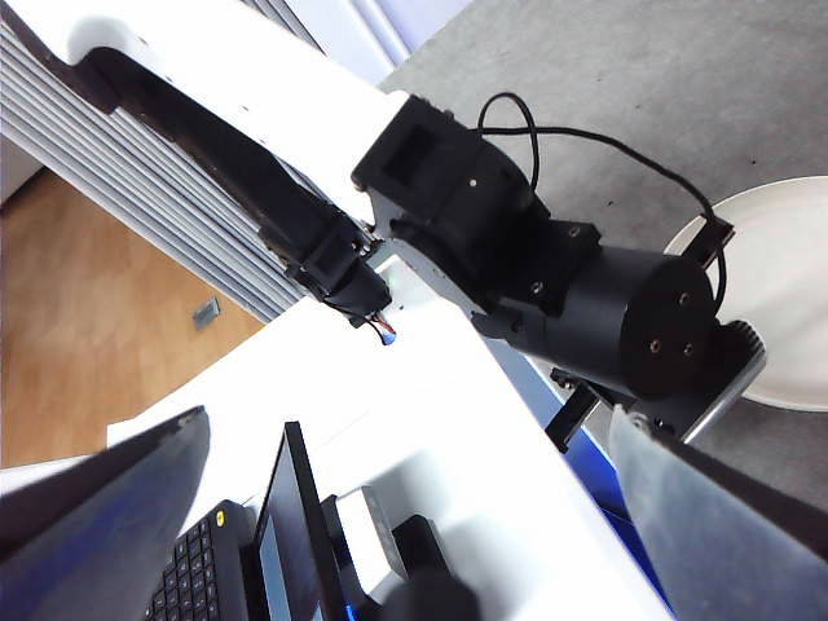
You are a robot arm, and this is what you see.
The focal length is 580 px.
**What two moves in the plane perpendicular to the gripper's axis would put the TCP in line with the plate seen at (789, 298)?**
Right 268 mm, down 76 mm.

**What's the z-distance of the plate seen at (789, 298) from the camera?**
Approximately 429 mm.

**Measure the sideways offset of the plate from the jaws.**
Right 268 mm.

